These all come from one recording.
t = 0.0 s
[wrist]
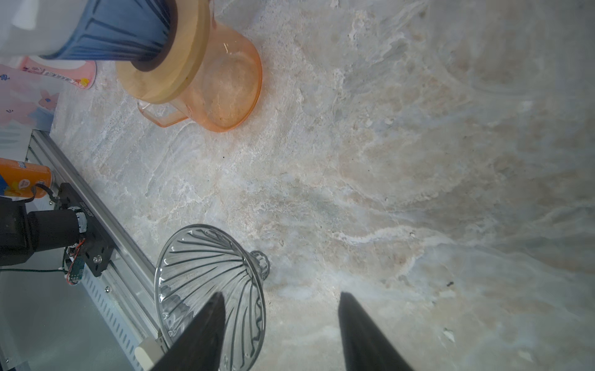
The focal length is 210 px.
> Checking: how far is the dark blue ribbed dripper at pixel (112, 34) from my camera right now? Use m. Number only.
0.119
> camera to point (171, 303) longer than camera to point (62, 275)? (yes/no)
No
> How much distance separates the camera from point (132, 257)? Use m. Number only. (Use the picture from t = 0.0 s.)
0.329
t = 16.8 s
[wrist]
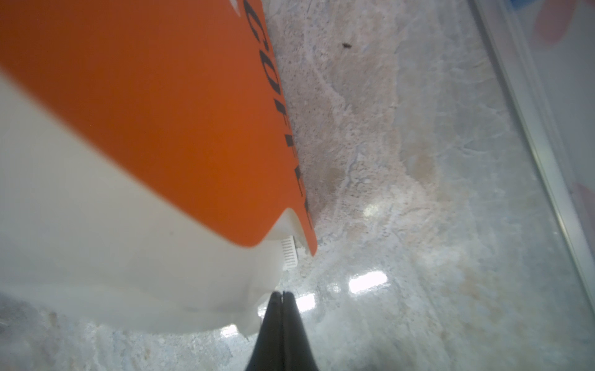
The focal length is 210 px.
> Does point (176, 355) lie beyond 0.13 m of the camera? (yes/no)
Yes
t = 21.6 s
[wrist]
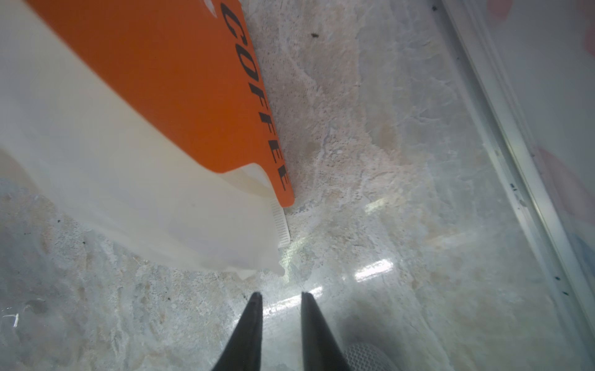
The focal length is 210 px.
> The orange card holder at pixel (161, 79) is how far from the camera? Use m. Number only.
0.053
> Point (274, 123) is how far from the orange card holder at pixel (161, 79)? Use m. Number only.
0.092
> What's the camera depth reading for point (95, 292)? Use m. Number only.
0.219
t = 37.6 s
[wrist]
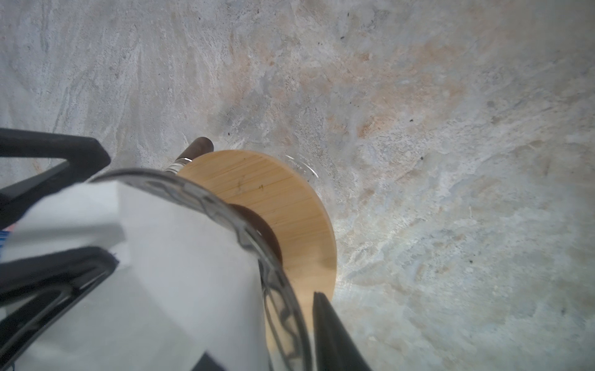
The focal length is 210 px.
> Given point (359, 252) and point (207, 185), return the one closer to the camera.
point (207, 185)
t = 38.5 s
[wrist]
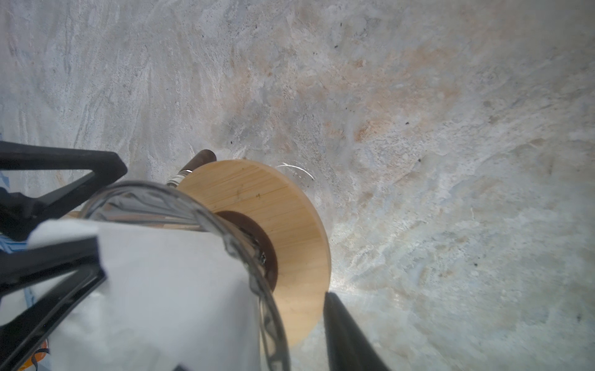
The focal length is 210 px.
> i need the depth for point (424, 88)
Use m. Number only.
0.186
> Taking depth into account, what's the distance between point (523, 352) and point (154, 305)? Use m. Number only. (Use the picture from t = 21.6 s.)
0.290
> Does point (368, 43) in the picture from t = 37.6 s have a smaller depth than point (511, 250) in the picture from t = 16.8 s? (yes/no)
No
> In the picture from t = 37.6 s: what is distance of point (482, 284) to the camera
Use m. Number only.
0.197
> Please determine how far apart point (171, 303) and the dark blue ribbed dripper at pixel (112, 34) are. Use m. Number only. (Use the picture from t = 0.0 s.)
0.191
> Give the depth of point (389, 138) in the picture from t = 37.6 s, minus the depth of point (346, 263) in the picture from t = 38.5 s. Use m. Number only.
-0.031
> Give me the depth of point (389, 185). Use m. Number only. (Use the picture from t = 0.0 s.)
0.181
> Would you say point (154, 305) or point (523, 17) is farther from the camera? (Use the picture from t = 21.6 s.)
point (154, 305)
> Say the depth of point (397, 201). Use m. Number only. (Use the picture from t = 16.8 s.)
0.119
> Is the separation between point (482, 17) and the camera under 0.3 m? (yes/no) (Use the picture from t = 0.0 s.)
Yes
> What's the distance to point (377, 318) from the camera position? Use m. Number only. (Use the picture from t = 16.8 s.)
0.133
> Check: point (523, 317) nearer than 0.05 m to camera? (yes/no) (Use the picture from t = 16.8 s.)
No
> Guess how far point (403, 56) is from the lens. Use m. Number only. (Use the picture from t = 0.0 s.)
0.178
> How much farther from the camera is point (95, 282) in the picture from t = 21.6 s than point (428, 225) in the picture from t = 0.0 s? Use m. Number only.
0.048
